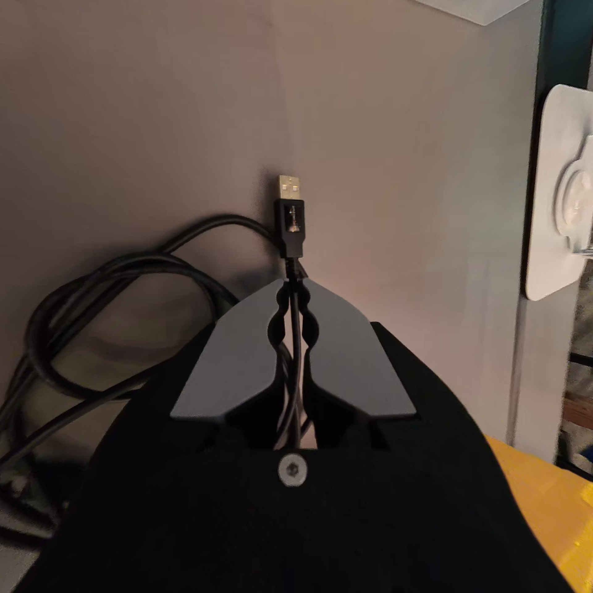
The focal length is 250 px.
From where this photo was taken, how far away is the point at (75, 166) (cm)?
About 10.1 cm.
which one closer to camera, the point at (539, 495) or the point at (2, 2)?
The point at (2, 2).
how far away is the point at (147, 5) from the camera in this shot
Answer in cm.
About 10.2 cm.
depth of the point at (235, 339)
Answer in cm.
About 8.9 cm.
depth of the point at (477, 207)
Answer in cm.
About 22.7 cm.
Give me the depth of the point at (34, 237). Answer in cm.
About 9.9 cm.
